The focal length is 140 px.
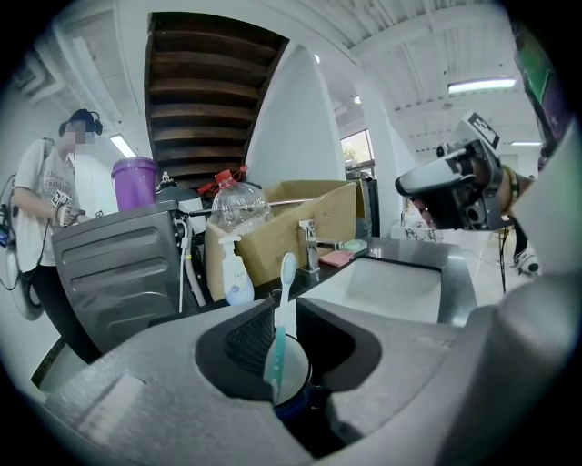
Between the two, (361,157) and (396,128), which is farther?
(361,157)

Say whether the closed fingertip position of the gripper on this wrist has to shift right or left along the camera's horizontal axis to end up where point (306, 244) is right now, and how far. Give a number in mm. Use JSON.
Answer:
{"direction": "right", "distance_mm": 44}

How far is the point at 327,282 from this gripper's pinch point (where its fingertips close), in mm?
314

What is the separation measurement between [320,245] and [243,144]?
2.007 metres

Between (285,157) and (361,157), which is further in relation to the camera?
(361,157)

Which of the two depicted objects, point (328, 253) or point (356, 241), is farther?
point (356, 241)

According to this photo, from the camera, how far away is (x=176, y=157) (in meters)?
1.310

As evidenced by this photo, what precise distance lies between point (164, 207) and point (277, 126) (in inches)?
61.11

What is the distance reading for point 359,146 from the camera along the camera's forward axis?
18.393 ft

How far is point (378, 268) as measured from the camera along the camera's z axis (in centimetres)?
42.0

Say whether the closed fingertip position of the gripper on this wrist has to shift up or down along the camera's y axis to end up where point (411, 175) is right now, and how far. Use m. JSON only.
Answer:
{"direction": "up", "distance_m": 0.120}

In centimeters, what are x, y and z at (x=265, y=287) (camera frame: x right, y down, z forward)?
(-7.7, 17.9, 41.4)

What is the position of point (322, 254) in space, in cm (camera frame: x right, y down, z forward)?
(13.3, 9.6, 54.3)

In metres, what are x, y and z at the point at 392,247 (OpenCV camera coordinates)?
(0.466, 0.074, 0.536)

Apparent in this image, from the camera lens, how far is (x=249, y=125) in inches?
59.04

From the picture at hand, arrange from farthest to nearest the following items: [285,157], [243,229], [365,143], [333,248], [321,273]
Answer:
[365,143], [285,157], [243,229], [321,273], [333,248]

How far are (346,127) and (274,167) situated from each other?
6253 millimetres

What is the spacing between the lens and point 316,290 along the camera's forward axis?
0.359m

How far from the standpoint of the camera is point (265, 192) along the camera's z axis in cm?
92.3

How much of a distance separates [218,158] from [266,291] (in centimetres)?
206.5

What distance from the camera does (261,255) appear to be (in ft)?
1.347

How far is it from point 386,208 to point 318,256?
1411 mm

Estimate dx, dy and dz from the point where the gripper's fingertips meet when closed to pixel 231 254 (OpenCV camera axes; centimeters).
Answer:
(-13.5, -0.2, 17.6)

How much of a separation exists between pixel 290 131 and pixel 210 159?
1228 millimetres

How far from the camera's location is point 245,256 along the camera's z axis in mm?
411

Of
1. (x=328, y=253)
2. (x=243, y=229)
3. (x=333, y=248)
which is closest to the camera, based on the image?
(x=333, y=248)

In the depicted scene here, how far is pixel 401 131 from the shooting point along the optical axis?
233.8 centimetres
